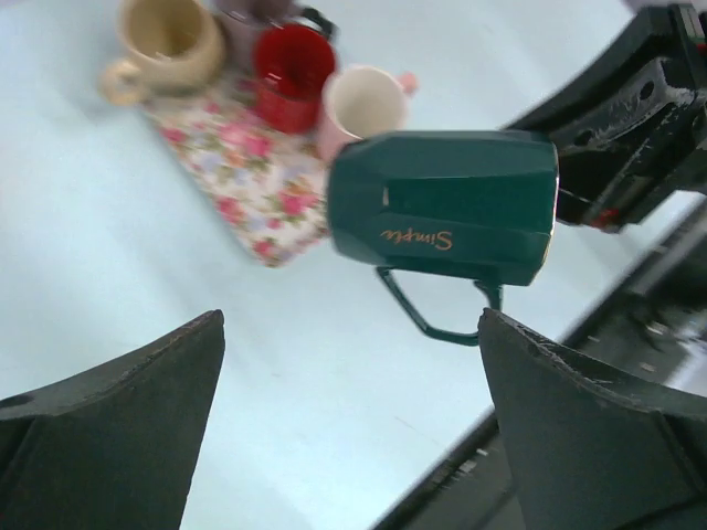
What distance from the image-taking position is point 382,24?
57.3cm

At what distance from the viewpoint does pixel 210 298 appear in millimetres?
467

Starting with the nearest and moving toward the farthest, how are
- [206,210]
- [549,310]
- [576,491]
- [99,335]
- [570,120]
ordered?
[576,491]
[570,120]
[99,335]
[206,210]
[549,310]

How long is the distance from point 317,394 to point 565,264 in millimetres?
366

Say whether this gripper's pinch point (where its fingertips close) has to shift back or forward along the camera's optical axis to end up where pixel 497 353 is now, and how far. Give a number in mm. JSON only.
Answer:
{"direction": "back", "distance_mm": 20}

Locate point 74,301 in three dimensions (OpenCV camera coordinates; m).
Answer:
(-0.289, 0.034, 0.437)

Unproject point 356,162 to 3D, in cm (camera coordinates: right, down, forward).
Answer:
(-0.1, -5.5, 22.4)

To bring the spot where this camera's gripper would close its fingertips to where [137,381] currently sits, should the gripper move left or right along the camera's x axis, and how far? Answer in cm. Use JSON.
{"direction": "left", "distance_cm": 4.5}

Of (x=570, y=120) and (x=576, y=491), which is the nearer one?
(x=576, y=491)

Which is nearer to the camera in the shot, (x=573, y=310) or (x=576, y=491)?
(x=576, y=491)

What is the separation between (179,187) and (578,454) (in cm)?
48.1

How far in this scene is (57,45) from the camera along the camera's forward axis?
18.78 inches

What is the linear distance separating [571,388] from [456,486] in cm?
46.8

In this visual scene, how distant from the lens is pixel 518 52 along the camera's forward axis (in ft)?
2.019

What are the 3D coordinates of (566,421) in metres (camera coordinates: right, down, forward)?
(0.043, 0.031, 0.088)

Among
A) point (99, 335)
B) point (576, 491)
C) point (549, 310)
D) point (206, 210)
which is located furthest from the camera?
point (549, 310)

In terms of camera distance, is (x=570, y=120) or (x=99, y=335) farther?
(x=99, y=335)

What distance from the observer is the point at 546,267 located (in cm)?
56.7

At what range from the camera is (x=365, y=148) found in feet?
0.744

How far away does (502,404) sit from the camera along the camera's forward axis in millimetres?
127

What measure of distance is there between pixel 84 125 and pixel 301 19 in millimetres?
263

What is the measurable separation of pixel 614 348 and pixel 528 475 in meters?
0.547

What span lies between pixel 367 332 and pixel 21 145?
1.385ft

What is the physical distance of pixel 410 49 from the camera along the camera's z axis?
576 millimetres

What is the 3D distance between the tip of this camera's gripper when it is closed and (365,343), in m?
0.354

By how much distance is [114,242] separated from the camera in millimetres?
455

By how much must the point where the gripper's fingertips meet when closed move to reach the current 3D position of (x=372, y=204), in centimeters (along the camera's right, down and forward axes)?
(1.0, -5.0, 7.2)
